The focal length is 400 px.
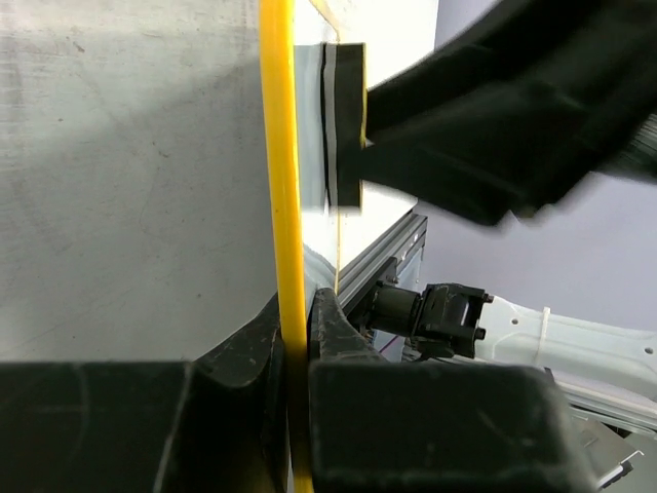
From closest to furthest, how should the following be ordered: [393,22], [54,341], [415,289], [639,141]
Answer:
[639,141]
[54,341]
[393,22]
[415,289]

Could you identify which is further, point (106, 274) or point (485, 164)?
point (106, 274)

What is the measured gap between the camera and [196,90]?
212 mm

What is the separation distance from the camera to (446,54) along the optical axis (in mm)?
167

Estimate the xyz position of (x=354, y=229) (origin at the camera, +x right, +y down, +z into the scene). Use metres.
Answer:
(0.038, -0.024, 0.459)

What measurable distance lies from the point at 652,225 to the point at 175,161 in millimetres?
702

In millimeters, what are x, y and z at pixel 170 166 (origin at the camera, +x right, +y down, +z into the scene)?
(-77, -43, 206)

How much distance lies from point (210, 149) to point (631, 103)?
0.192 meters

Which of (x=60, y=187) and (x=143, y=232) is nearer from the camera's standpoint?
(x=60, y=187)

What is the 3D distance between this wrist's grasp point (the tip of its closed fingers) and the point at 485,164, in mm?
85

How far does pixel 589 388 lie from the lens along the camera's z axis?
0.718 m

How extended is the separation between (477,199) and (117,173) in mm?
158

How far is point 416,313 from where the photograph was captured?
506mm

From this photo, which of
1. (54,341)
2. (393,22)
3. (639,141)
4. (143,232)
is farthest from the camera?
(393,22)

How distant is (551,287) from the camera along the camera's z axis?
0.709m

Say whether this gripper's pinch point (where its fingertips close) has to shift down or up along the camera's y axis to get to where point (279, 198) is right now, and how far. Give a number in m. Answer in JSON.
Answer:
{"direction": "up", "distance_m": 0.027}

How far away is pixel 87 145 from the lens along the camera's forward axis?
16.5cm

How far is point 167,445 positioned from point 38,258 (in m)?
0.157

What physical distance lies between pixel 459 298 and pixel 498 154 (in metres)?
0.354

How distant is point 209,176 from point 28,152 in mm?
98

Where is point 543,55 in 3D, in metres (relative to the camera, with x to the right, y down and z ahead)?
(0.092, -0.080, 0.165)

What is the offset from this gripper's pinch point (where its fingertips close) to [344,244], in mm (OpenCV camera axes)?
(31, -23, 291)

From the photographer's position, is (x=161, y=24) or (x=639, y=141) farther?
(x=161, y=24)

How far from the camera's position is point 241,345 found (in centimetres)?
9.0

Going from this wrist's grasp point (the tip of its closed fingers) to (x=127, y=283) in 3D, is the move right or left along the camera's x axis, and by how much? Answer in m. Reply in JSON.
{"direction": "left", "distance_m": 0.089}

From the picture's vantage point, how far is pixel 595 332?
0.412 metres

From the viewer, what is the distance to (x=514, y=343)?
436mm
